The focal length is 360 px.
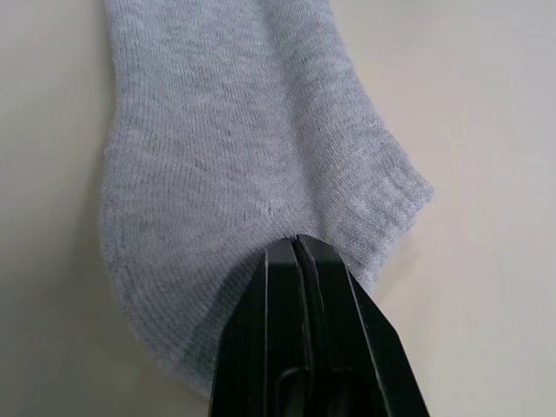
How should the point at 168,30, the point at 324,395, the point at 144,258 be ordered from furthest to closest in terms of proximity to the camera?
the point at 168,30
the point at 144,258
the point at 324,395

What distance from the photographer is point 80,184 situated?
3.81 inches

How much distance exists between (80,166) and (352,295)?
3.20 inches

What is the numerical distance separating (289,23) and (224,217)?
0.249ft

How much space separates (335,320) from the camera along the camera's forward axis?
0.06m

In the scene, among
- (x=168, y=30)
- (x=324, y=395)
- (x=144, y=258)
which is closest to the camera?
(x=324, y=395)

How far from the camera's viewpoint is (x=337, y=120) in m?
0.11

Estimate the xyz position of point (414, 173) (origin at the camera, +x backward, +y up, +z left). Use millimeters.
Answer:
(-102, 10, -39)

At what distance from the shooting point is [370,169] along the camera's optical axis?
0.10m

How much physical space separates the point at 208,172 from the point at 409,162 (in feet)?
0.19

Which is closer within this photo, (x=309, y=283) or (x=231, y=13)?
(x=309, y=283)

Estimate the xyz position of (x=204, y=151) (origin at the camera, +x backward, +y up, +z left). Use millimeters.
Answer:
(-100, 16, 21)

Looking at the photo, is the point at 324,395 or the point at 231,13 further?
the point at 231,13

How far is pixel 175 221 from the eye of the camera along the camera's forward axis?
87 millimetres

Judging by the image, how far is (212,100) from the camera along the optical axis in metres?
0.11

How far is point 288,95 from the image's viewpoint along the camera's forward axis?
11.4 centimetres

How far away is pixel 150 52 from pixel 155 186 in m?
0.05

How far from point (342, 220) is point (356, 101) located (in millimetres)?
40

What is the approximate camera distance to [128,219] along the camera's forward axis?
0.273 ft

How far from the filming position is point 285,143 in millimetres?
108

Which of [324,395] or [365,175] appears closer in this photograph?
[324,395]

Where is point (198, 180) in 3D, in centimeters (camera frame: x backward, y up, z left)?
(-9.5, 0.7, 2.1)

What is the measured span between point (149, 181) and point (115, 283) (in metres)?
0.03
